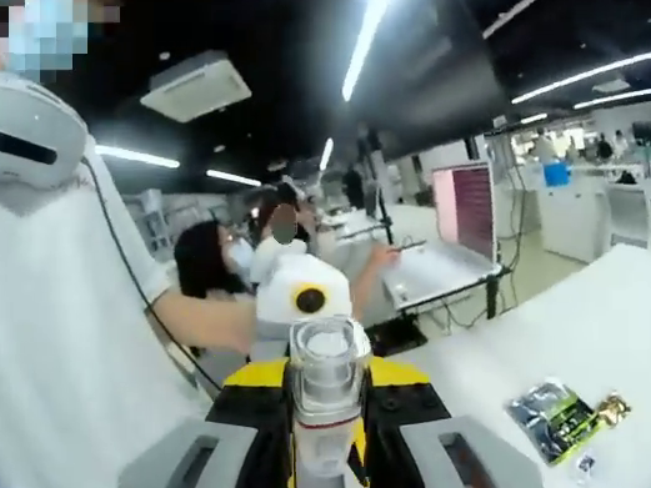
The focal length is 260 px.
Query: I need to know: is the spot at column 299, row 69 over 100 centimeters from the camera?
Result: yes
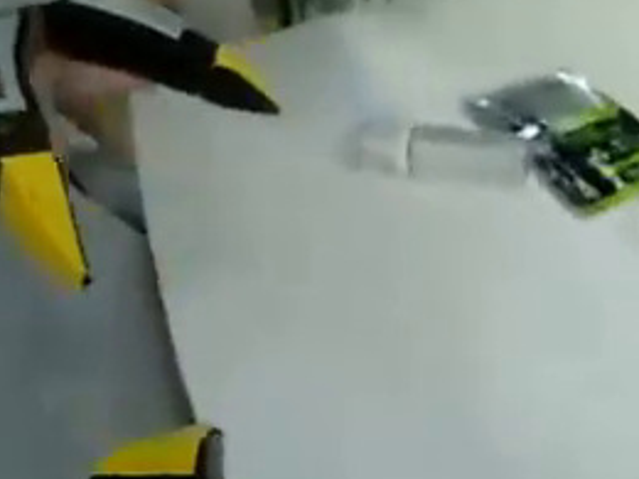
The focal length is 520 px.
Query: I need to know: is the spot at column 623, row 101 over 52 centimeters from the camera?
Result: no
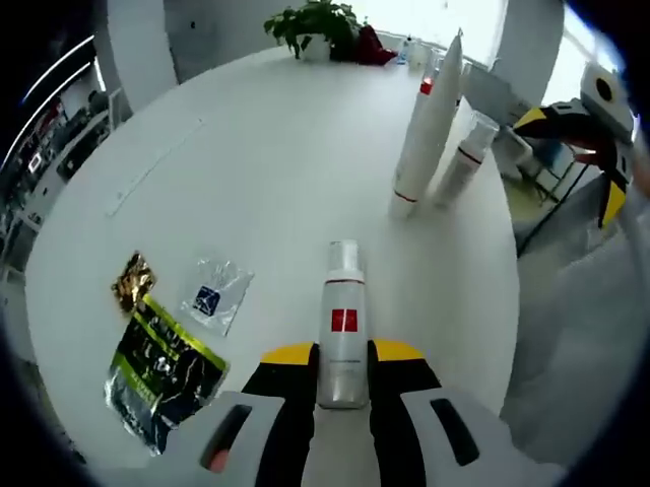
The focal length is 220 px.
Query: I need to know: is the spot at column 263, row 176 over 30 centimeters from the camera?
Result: no
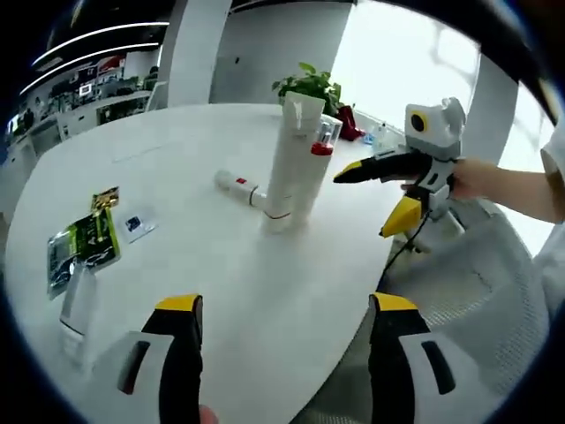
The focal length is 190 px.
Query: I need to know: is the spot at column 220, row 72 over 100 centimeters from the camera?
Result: yes
